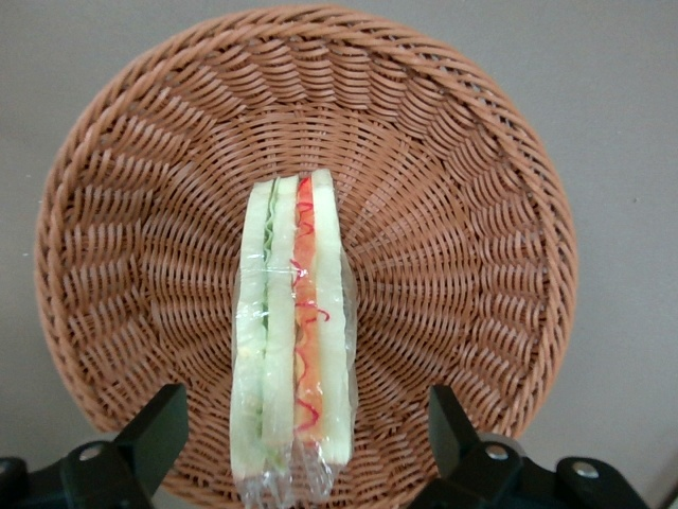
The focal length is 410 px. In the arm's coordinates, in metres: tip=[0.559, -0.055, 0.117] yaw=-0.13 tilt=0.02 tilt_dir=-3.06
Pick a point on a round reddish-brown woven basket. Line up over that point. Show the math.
Round reddish-brown woven basket: pixel (458, 232)
Going straight down, the gripper lands at: (312, 387)
Error right in the image ≈ 0.083 m
Error up in the image ≈ 0.052 m
Image right, in the arm's axes = (cos(yaw), sin(yaw)) = (cos(-0.13), sin(-0.13)) = (0.992, -0.130)
Image up, in the arm's axes = (-sin(yaw), cos(yaw)) = (0.130, 0.992)
Move = error right × image right + error up × image up = 0.083 × (0.992, -0.130) + 0.052 × (0.130, 0.992) = (0.089, 0.041) m
New position = tip + move = (0.559, -0.055) + (0.089, 0.041) = (0.648, -0.014) m
Length of the move = √(0.089² + 0.041²) = 0.098 m
Lined up to begin with (within 0.02 m)? 0.098 ≥ 0.02, so no
